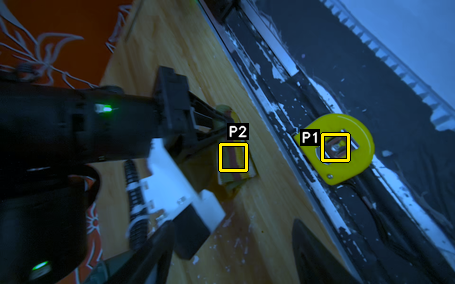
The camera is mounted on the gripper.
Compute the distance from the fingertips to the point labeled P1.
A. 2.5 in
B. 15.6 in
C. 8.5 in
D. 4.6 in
D. 4.6 in
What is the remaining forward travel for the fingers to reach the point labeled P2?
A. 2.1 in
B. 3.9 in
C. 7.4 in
B. 3.9 in
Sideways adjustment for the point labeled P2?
Right: 0.2 in
